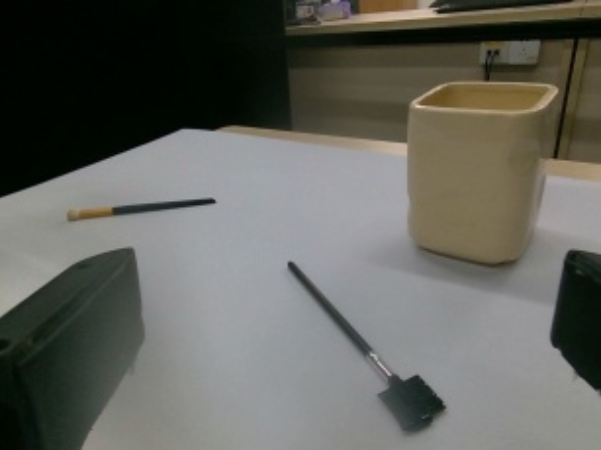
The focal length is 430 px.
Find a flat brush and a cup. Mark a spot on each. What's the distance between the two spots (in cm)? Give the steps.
Flat brush: pixel (353, 339), depth ≈ 25.0 cm
Cup: pixel (478, 171), depth ≈ 26.2 cm
Offset in the image plane ≈ 12.8 cm
Depth offset = 26.2 - 25.0 = 1.2 cm
Straight-line distance = √(offset in the image plane² + depth offset²) = √(12.8² + 1.2²) = 12.9 cm
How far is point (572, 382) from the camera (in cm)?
20.8
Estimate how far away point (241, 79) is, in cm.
131.2
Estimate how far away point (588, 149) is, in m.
1.322
